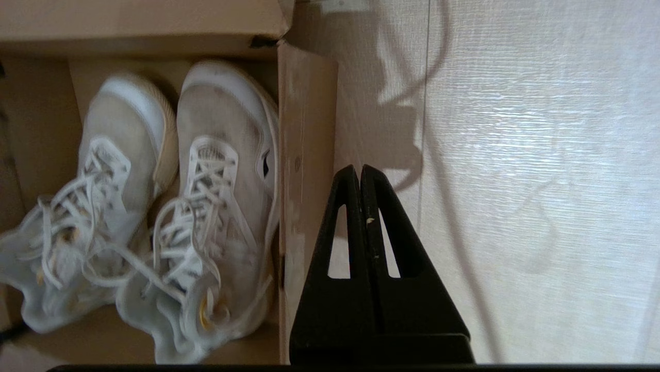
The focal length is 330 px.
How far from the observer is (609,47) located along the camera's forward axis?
23.7 cm

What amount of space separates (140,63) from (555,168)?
1.250 ft

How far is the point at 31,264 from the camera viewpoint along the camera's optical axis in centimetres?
32.1

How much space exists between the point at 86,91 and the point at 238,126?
0.725ft

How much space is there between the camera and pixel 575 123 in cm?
25.4

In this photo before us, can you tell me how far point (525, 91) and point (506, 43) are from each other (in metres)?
0.04

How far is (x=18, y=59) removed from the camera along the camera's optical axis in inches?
12.32

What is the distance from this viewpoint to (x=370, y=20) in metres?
0.27

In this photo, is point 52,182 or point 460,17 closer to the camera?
point 460,17

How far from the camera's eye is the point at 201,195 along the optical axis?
0.920 ft

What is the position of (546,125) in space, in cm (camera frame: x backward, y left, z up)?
(-26.0, -17.0, 4.9)

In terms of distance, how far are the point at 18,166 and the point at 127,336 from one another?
198 millimetres

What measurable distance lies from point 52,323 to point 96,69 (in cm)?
25.7

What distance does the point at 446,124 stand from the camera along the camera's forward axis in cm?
27.9

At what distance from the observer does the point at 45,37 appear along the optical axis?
0.754 feet

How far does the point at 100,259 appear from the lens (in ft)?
1.02

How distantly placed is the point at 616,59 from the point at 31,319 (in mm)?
555

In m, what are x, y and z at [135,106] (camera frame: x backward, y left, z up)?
(-0.303, 0.181, 0.075)

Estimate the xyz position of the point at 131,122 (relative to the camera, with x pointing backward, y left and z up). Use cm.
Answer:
(-30.6, 18.6, 6.1)
